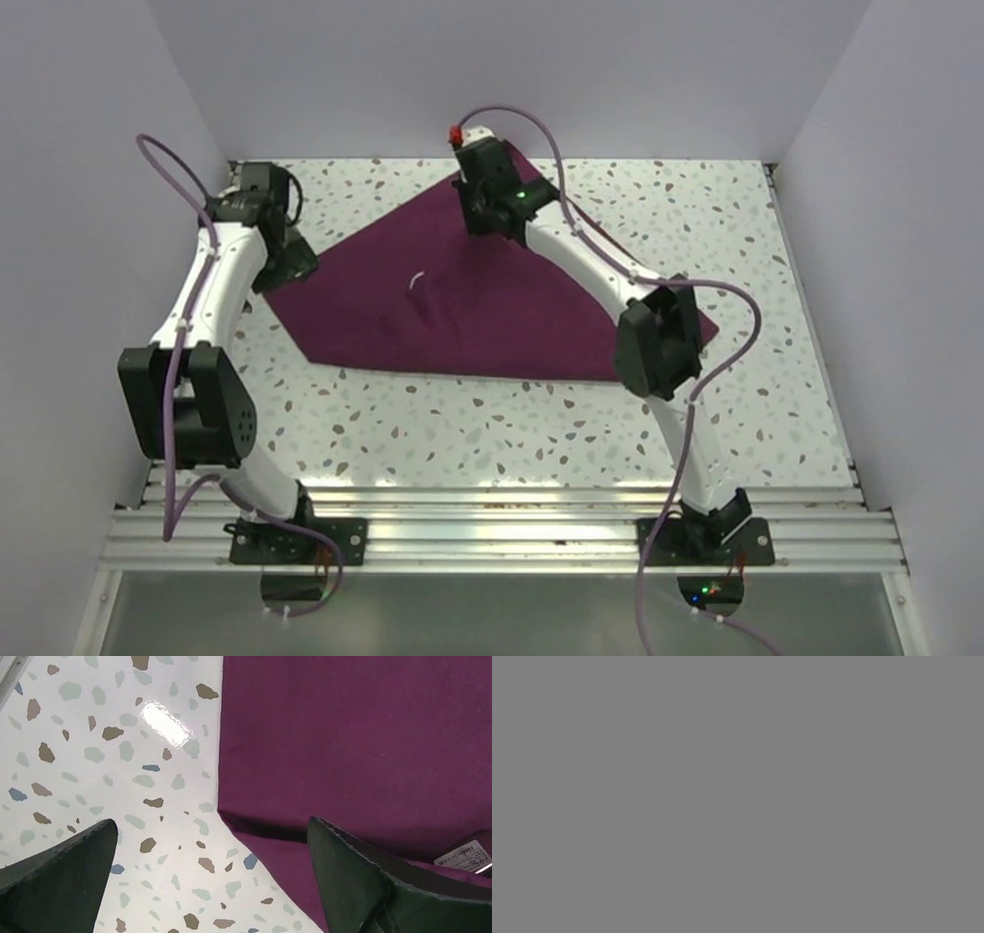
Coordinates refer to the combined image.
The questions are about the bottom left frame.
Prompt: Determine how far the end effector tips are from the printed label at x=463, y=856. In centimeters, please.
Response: 24cm

